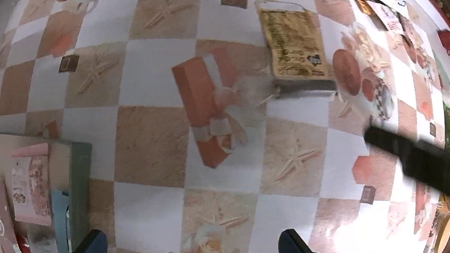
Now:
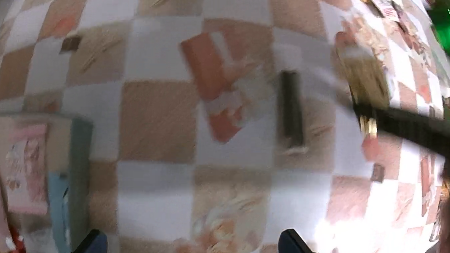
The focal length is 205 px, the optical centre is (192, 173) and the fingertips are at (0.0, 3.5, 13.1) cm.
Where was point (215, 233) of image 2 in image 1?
[202, 249]
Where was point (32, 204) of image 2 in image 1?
[37, 216]
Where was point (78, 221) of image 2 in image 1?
[80, 231]
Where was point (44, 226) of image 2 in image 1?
[48, 236]
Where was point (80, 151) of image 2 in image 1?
[80, 173]
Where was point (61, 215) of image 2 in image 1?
[64, 227]
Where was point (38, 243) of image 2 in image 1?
[42, 252]
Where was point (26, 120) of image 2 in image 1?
[29, 140]
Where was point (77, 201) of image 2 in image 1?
[78, 217]
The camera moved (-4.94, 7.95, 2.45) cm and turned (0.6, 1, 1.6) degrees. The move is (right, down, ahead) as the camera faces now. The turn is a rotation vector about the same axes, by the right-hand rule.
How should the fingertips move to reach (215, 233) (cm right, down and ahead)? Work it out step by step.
Same point in image 1: (202, 249)
Lens distortion: too large to triangulate
Estimated depth ≈ 20.5 cm
Right of the camera ≈ 2.3 cm
Down from the camera ≈ 6.2 cm
From the fingertips = (right, down, depth) − fingertips = (2.3, 6.2, 20.5) − (0.0, 3.5, 13.1) = (2.3, 2.7, 7.4) cm
Is that point where the fingertips would close? no
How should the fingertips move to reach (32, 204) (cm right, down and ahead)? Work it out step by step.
Same point in image 1: (37, 216)
Lens distortion: too large to triangulate
Estimated depth ≈ 17.9 cm
Right of the camera ≈ -18.4 cm
Down from the camera ≈ 3.6 cm
From the fingertips = (right, down, depth) − fingertips = (-18.4, 3.6, 17.9) − (0.0, 3.5, 13.1) = (-18.4, 0.1, 4.8) cm
Is that point where the fingertips would close? no
